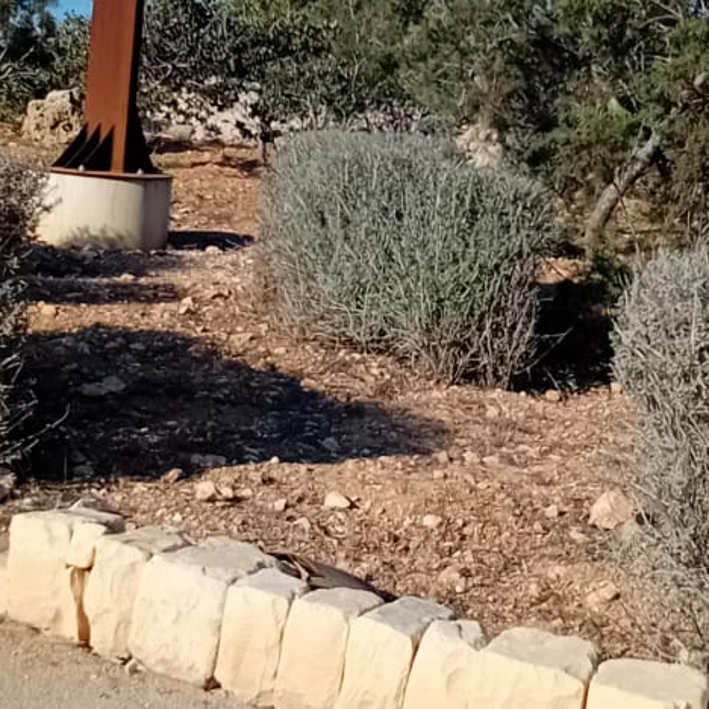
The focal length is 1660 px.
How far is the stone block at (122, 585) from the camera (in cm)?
451.2
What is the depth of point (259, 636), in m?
4.270
